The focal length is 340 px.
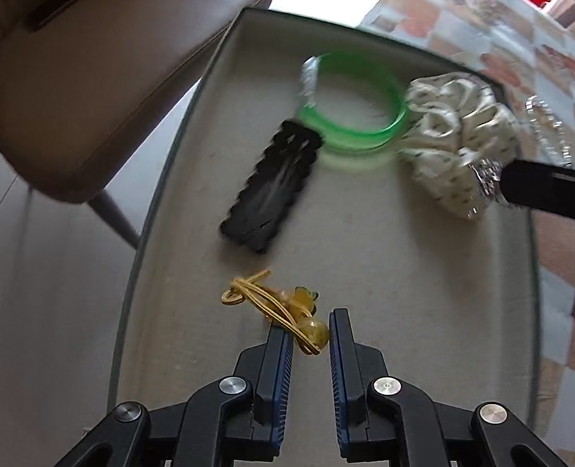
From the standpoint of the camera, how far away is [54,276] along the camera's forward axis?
0.696 meters

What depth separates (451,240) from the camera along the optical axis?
0.196 m

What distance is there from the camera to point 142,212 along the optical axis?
77.4cm

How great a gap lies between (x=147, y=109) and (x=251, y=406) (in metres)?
0.383

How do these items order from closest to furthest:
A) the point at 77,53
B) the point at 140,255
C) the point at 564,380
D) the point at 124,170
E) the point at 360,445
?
1. the point at 360,445
2. the point at 140,255
3. the point at 564,380
4. the point at 77,53
5. the point at 124,170

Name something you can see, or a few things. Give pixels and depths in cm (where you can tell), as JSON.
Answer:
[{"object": "cream scrunchie", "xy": [456, 141], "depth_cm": 18.8}, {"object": "black hair clip", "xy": [275, 191], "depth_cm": 18.5}, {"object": "yellow elastic hair tie", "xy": [278, 299]}, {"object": "green bangle", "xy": [356, 110]}, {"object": "brown chair", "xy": [58, 35], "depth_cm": 38.2}, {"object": "tray", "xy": [175, 185], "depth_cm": 16.6}]

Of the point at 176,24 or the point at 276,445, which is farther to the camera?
the point at 176,24

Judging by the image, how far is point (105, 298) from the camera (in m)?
0.702

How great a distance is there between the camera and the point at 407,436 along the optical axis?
0.199 feet

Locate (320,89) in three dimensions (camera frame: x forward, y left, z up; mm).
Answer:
(221, -21, 99)

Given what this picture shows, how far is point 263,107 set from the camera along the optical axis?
21.2 centimetres

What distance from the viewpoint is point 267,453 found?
68 millimetres

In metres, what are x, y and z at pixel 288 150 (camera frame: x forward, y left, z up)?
(0.193, -0.001, 0.047)

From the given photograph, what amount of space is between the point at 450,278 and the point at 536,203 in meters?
0.092

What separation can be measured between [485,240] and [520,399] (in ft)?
0.350

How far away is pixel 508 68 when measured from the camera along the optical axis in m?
0.282

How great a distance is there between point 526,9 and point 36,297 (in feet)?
3.779

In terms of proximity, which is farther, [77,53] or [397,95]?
[77,53]
